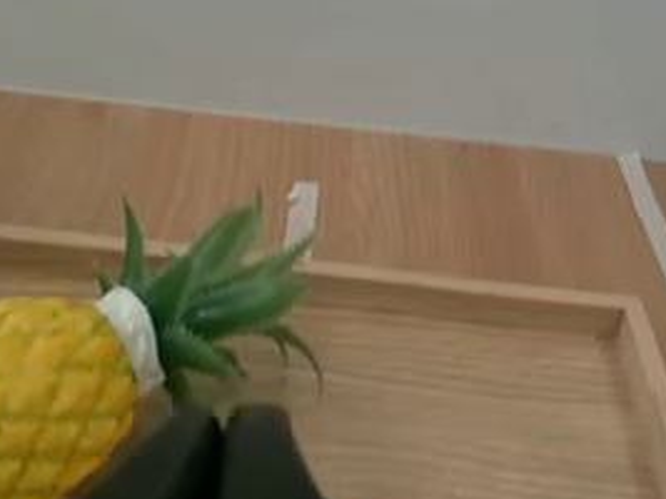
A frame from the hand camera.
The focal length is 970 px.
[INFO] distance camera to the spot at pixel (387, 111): 49.5 centimetres
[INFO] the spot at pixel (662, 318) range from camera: 39.4 centimetres
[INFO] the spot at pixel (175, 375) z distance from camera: 28.4 centimetres
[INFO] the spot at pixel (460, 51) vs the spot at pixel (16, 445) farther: the spot at pixel (460, 51)
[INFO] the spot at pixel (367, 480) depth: 30.3 centimetres
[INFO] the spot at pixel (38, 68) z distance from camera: 49.1 centimetres
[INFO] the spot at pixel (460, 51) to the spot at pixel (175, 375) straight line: 25.6 centimetres
